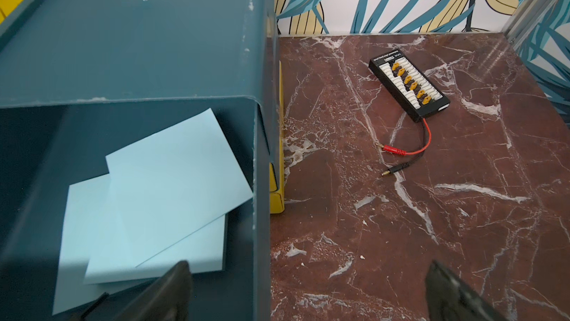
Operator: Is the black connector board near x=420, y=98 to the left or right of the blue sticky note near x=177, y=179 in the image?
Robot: Right
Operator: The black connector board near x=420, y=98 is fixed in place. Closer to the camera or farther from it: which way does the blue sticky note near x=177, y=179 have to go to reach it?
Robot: Farther
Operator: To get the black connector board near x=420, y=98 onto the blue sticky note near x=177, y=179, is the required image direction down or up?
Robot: Down
